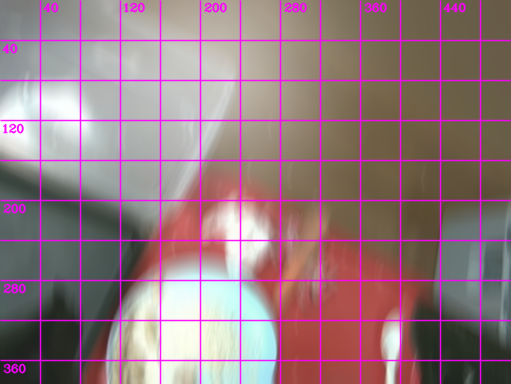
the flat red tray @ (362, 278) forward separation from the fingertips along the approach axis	31cm.
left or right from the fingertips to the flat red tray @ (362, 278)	Right.
